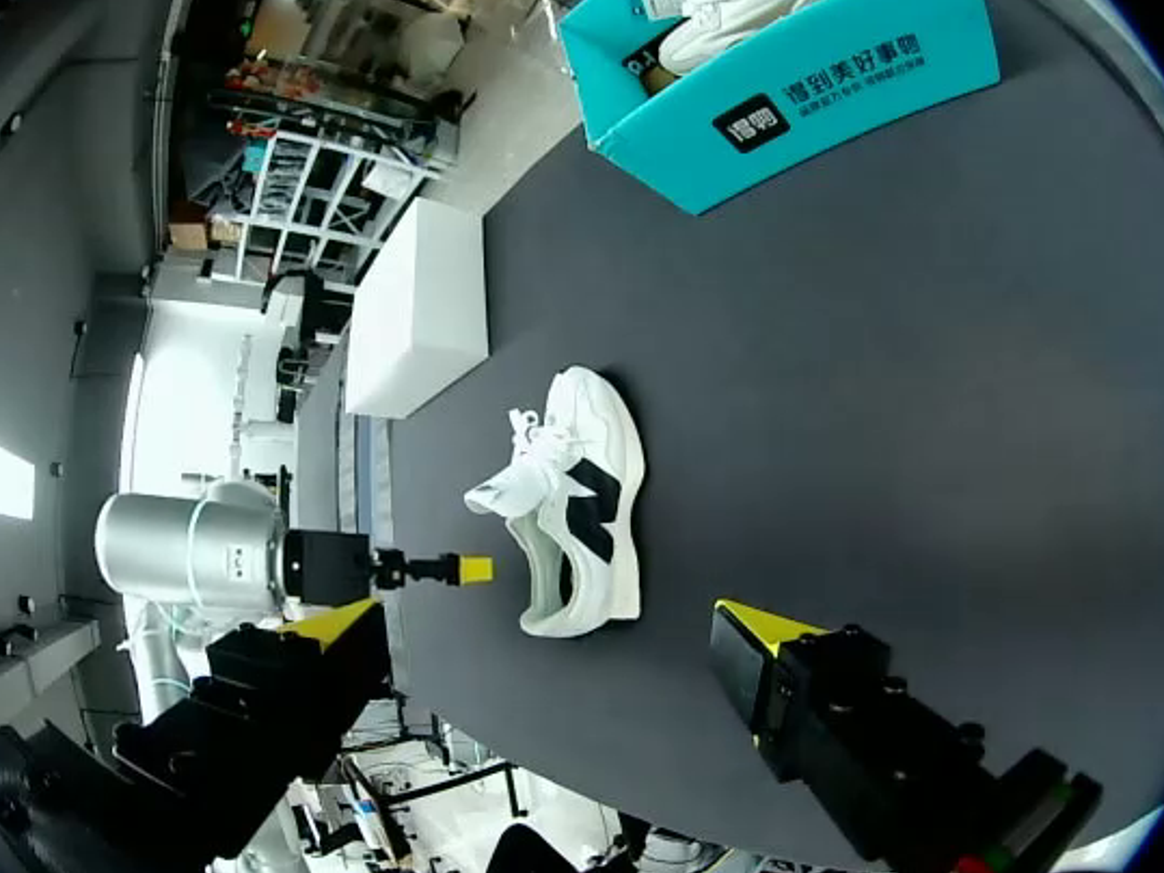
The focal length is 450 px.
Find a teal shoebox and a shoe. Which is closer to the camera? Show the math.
Teal shoebox: at (664, 137), depth ≈ 31.6 cm
Shoe: at (573, 478), depth ≈ 44.9 cm
Compare the depths: 31.6 < 44.9
Closer: teal shoebox
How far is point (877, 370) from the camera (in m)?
0.288
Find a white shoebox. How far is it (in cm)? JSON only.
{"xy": [420, 331], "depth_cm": 64.8}
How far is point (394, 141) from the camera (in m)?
2.681
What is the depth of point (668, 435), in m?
0.451
